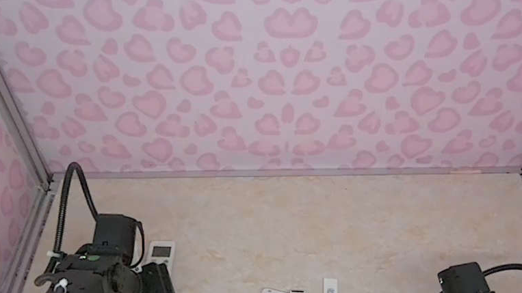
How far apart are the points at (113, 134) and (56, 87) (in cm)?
16.0
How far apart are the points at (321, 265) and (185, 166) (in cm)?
42.6
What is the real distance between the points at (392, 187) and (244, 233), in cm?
37.2
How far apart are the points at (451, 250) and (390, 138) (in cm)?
29.5
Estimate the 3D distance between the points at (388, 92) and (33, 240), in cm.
84.2
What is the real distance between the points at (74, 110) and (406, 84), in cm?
71.9
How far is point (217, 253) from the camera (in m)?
1.081
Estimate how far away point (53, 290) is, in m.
0.589
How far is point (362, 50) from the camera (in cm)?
102.9
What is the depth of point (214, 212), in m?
1.156
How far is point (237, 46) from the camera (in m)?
1.016
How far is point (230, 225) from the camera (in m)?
1.135
